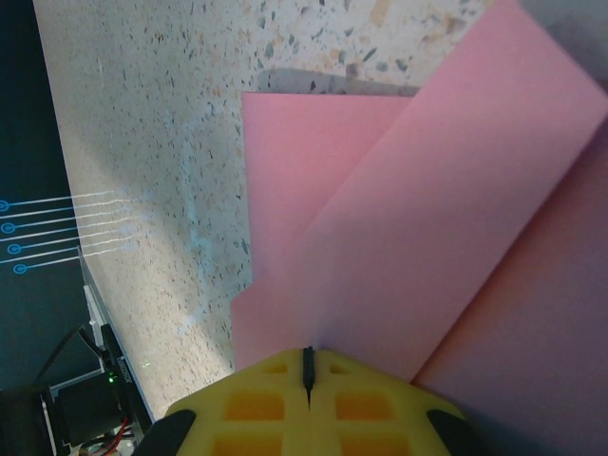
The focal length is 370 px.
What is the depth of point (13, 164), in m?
0.535
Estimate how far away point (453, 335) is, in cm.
6.3
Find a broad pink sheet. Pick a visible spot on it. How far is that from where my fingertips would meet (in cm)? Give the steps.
Where the fingertips would meet: at (310, 369), depth ≈ 9.3 cm
Broad pink sheet: at (376, 280), depth ≈ 7.3 cm
Forward = object depth - fingertip depth = 7.3 - 9.3 = -2.0 cm
Right of the fingertips ≈ 1.3 cm
Down from the fingertips ≈ -2.5 cm
Distance = √(forward² + right² + down²) = √((-2.0)² + 1.3² + (-2.5)²) = 3.5 cm
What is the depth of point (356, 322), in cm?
8.0
